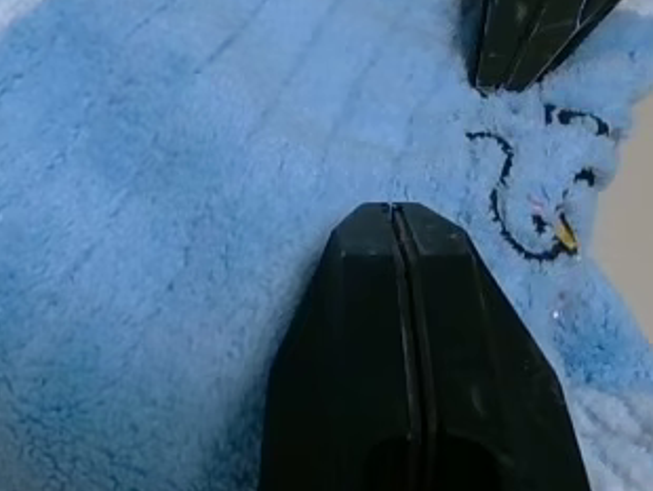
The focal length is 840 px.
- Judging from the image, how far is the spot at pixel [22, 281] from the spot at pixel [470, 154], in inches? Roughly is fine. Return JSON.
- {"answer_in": 3}
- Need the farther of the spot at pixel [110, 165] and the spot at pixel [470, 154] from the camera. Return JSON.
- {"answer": "spot at pixel [470, 154]"}
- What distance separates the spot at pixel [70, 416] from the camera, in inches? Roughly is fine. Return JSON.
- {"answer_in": 4}
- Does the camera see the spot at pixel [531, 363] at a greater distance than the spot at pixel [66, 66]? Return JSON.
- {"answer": false}
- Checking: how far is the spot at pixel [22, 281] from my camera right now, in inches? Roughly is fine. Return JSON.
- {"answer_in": 4}
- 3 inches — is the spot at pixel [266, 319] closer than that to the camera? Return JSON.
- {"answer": false}
